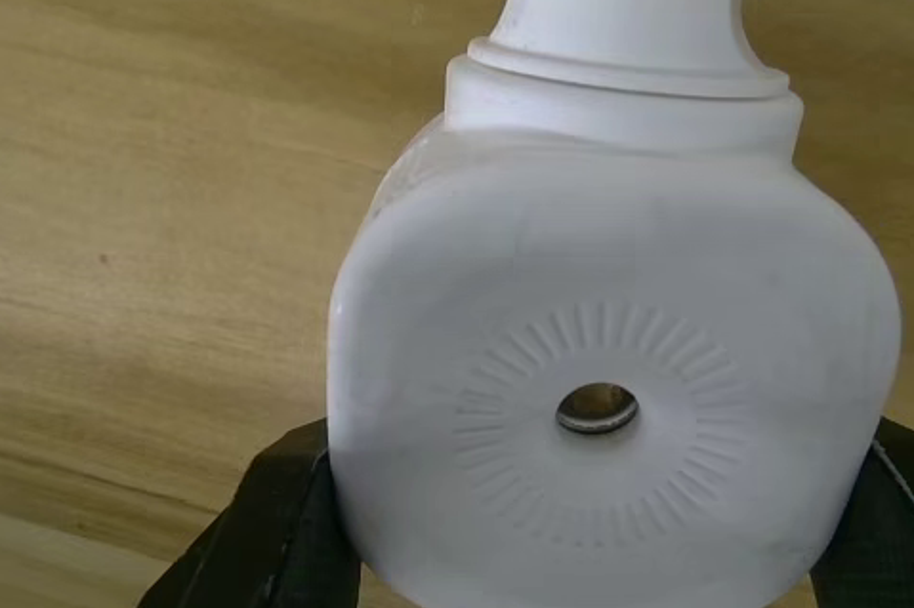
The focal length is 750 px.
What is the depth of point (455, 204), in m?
0.066
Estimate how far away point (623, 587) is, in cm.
8.4
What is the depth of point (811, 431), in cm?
7.4
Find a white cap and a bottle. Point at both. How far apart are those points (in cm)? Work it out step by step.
White cap: at (630, 10), depth: about 6.7 cm
Bottle: at (613, 344), depth: about 7.2 cm
Difference across the image: about 3.0 cm
Depth difference = 7.2 - 6.7 = 0.5 cm
Distance = sqrt(difference across the image^2 + depth difference^2) = sqrt(3.0^2 + 0.5^2) = 3.0 cm
